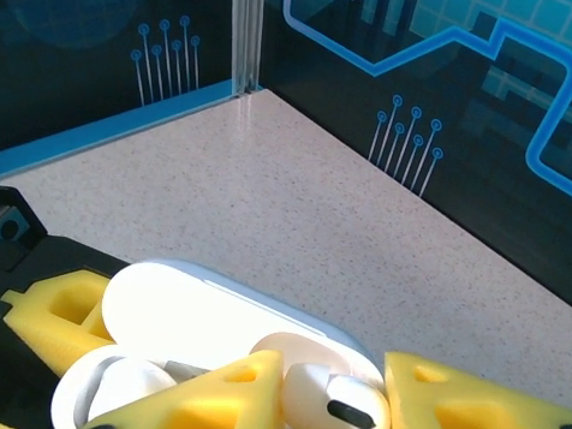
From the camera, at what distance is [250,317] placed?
0.09m

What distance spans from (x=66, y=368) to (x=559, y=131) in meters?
0.57

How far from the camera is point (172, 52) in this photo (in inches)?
32.28

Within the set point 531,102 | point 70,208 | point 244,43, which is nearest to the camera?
point 531,102

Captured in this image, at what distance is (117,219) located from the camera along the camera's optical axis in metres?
0.64

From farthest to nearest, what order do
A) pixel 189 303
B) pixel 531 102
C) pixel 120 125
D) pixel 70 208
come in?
pixel 120 125 → pixel 70 208 → pixel 531 102 → pixel 189 303

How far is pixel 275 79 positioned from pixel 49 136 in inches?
15.65

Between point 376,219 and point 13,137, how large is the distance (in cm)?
55.5

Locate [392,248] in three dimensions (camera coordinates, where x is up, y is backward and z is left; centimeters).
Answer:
(-4.7, -65.2, -15.0)

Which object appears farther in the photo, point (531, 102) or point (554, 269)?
point (554, 269)

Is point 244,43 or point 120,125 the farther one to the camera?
point 244,43

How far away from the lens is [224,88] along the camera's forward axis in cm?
93.3

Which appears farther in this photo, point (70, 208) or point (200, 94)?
point (200, 94)

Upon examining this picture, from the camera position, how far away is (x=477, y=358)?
540mm

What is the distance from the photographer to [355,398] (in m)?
0.08

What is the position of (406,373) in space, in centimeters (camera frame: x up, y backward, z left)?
(-2.7, -7.8, -2.0)

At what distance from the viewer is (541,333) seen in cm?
57.2

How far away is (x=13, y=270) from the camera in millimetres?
123

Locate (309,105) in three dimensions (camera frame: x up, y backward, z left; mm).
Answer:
(199, -852, -44)

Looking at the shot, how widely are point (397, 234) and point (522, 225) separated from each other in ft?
0.56

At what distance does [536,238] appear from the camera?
609mm

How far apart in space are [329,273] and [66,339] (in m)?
0.51

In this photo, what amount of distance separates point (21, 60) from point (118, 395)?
71.5 centimetres
